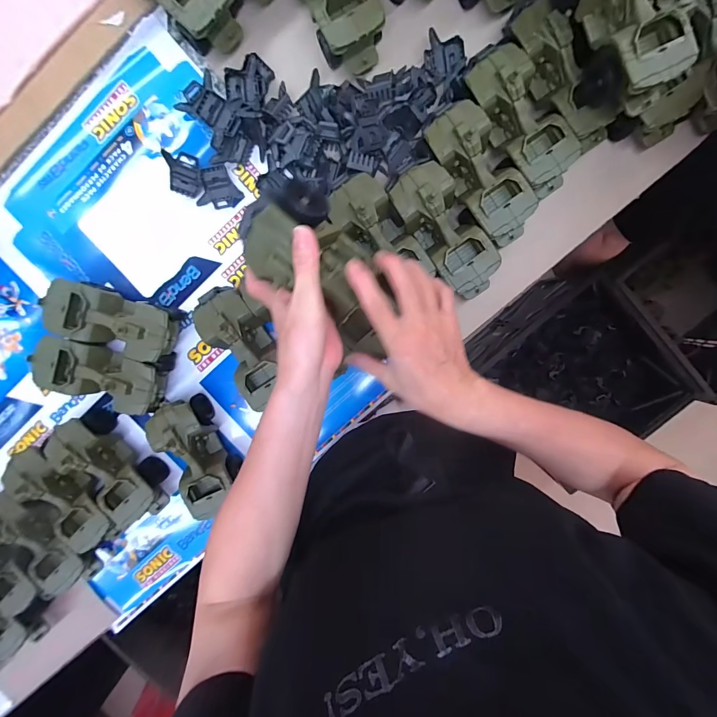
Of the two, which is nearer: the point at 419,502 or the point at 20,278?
the point at 419,502

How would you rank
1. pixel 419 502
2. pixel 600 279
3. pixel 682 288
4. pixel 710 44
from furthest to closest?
pixel 682 288 → pixel 600 279 → pixel 710 44 → pixel 419 502

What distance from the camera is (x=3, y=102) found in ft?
1.747

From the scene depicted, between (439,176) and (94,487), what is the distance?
689 millimetres

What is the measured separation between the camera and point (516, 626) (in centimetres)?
17.5

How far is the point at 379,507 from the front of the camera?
0.301 m

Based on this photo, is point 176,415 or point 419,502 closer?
point 419,502

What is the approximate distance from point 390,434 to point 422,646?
214 mm

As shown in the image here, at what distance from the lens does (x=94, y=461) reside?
521 millimetres

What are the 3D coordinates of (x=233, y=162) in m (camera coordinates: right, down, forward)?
(-0.185, -0.289, 0.530)

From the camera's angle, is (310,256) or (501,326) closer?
(310,256)

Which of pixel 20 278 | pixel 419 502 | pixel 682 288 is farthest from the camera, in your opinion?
pixel 682 288

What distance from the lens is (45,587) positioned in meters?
0.542

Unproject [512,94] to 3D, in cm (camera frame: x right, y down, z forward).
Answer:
(18.9, -32.5, 44.3)

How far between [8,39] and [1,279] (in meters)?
0.342

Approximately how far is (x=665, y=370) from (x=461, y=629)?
1.095 m

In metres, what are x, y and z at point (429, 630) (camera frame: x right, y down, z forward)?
(0.037, 0.141, 0.186)

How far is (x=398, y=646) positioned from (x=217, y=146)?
603mm

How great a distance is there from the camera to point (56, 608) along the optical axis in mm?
603

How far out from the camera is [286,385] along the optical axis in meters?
0.288

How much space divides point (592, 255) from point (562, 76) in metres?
0.529

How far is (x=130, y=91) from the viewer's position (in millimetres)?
522

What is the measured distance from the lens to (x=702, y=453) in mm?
1356
